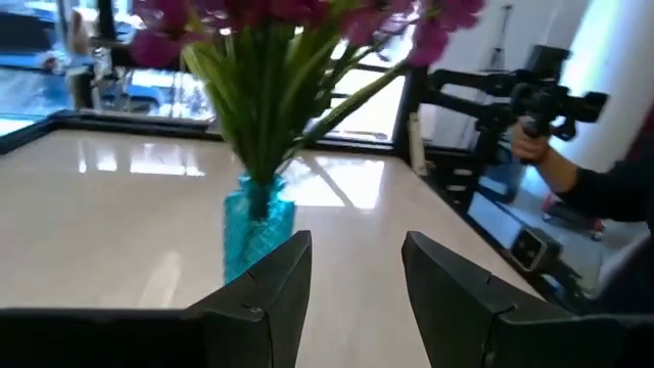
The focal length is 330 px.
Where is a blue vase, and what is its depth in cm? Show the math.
Pixel: (260, 215)
Opposite edges: (224, 228), (292, 228)
Apparent span = 292 - 224 = 68 px
Physical span ~ 5.1 cm
Depth = focal length * physical span / apparent span = 330 * 5.1 / 68 = 24.7 cm
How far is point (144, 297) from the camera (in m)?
0.304
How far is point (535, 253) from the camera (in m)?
0.410
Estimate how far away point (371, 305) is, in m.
0.342
